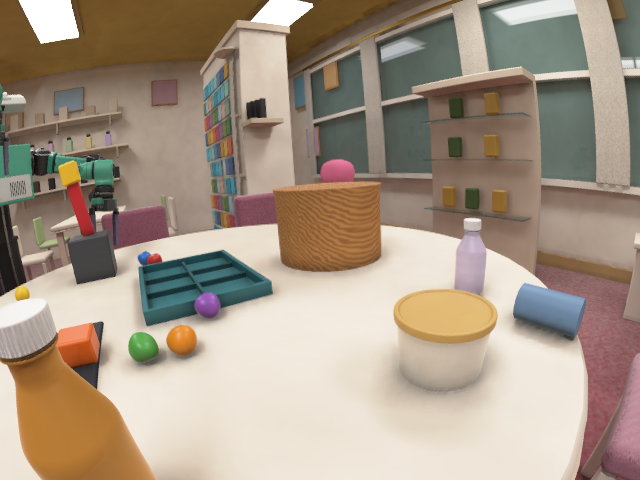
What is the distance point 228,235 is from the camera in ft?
3.870

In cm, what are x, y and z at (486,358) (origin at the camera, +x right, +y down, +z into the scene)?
(20.1, 14.3, 33.0)

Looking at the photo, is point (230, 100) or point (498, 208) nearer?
point (498, 208)

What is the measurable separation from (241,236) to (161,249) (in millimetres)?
297

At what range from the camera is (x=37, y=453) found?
86 mm

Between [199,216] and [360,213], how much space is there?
5526 mm

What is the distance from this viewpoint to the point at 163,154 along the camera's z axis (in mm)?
5111

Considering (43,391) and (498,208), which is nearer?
(43,391)

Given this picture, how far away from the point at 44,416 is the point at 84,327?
33.8 centimetres

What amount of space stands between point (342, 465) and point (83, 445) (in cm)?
19.2

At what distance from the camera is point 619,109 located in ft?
5.362

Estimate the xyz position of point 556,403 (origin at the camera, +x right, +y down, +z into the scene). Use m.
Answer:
(0.237, 0.164, 0.228)

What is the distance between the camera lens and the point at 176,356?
1.253 ft

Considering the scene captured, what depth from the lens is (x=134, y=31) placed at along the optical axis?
331.0 cm

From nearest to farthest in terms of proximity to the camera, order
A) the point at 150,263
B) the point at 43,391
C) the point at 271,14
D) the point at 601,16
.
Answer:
1. the point at 43,391
2. the point at 150,263
3. the point at 601,16
4. the point at 271,14

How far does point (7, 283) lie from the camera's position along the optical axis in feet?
2.720

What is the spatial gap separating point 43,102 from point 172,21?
2824 millimetres

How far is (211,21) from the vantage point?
361.1cm

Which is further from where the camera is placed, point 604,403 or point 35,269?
point 35,269

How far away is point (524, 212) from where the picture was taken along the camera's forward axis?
7.183 ft

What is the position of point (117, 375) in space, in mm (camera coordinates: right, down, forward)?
(-261, 174, 328)

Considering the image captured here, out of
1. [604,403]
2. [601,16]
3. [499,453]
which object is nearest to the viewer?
[499,453]

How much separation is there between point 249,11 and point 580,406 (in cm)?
480.7
